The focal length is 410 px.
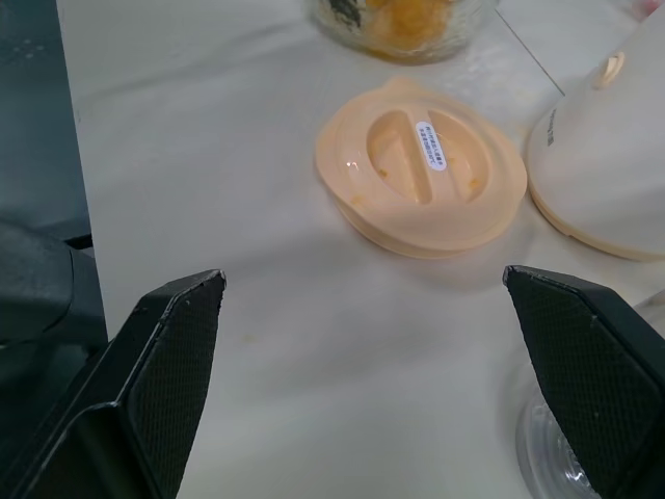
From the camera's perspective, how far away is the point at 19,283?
0.31m

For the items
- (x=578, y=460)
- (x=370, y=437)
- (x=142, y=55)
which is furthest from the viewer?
(x=142, y=55)

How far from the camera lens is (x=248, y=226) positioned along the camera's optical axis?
0.23 m

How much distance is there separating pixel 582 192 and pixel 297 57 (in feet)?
0.71

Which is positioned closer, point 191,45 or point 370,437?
point 370,437

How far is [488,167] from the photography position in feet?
0.85

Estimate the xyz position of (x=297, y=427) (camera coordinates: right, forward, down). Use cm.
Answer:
(-1.4, 19.1, 8.3)

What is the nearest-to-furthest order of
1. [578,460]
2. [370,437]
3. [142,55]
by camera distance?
[578,460] → [370,437] → [142,55]

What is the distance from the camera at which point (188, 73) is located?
28.1 cm

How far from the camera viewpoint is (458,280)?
243mm

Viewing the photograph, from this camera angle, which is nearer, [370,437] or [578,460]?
[578,460]

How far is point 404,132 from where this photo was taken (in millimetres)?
257

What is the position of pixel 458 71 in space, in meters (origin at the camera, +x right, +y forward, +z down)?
(0.108, 0.334, -0.146)

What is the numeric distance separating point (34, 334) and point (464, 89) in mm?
415

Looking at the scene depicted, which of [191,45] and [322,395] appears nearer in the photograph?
[322,395]

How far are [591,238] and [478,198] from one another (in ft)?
0.27

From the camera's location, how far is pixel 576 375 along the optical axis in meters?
0.07

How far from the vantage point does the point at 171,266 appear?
21.8 centimetres

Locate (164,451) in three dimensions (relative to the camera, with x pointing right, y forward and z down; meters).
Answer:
(-0.026, 0.065, 0.032)

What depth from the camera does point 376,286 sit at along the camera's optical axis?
0.23 meters

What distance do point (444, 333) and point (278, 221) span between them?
0.368 feet

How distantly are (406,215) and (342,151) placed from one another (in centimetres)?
5.5

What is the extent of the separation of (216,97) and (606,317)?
0.27 metres
